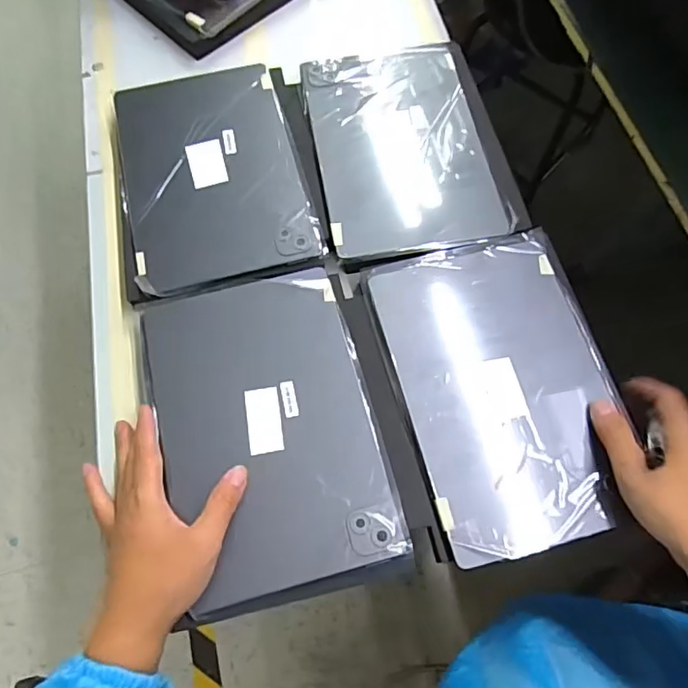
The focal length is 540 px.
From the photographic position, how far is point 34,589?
96.9 cm

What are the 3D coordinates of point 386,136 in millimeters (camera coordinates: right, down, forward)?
(44, -213, 557)

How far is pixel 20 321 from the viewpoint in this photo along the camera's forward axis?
3.656ft

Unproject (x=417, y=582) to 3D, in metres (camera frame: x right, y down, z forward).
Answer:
(0.130, 0.424, 0.967)

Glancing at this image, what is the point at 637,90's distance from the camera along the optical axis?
569mm

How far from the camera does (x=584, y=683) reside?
1.466 ft

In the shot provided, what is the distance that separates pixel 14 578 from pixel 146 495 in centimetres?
78.6

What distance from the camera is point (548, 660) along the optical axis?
469mm

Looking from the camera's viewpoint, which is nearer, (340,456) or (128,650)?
(128,650)

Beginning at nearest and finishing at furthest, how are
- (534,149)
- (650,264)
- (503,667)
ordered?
(503,667) < (650,264) < (534,149)

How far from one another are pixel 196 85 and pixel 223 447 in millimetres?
391

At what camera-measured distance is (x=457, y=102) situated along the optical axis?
569mm

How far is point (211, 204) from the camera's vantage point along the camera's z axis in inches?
20.46

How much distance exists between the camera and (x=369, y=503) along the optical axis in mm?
417

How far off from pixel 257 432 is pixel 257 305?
4.52 inches

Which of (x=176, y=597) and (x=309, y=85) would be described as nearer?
(x=176, y=597)

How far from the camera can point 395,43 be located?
609 millimetres

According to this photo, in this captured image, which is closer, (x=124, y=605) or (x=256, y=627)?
(x=124, y=605)

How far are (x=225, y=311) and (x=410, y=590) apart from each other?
2.322 ft

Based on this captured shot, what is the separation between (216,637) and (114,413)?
0.636 metres

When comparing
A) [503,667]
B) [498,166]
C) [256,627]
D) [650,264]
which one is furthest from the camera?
[256,627]

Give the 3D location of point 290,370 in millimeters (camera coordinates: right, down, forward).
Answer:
(-45, 22, 458)

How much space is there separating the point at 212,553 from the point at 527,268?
360 mm
